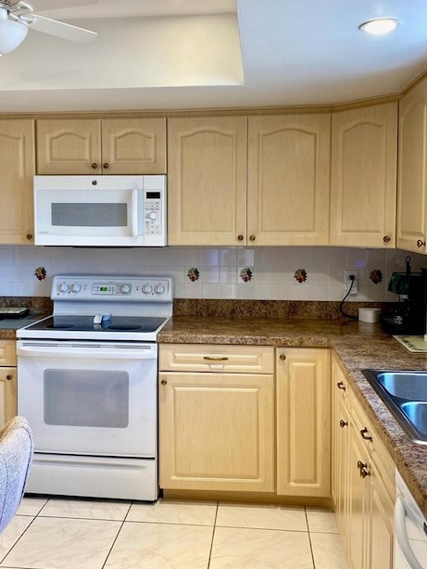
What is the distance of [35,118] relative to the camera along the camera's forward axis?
9.90ft

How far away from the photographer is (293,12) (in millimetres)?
1602

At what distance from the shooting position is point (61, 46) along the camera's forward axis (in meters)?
2.49

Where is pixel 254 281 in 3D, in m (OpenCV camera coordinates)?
(0.24, -0.02, 3.31)

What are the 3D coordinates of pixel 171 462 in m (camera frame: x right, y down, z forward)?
(-0.22, 0.92, 2.90)

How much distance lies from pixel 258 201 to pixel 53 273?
137 centimetres

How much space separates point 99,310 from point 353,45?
208cm

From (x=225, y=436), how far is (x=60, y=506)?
92 centimetres

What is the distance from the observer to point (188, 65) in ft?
7.98

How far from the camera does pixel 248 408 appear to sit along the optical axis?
9.36 feet

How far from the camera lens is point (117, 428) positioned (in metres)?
2.88

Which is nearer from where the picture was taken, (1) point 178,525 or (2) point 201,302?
(1) point 178,525

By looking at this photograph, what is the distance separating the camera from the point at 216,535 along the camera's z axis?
2638 mm

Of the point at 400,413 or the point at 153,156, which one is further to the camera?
the point at 153,156

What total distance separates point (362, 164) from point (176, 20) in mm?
1155

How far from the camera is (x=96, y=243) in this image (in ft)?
9.83

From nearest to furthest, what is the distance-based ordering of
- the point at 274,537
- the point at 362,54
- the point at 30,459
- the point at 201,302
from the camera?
the point at 30,459
the point at 362,54
the point at 274,537
the point at 201,302

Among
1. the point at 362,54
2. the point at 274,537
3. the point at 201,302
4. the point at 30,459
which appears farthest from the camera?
the point at 201,302

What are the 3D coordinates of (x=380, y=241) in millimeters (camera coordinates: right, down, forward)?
(825, -216, 2768)

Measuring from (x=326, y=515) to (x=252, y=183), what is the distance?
5.67 feet

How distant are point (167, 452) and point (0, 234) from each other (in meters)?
1.54

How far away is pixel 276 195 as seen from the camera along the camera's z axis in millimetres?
2981

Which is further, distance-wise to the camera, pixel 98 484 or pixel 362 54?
pixel 98 484
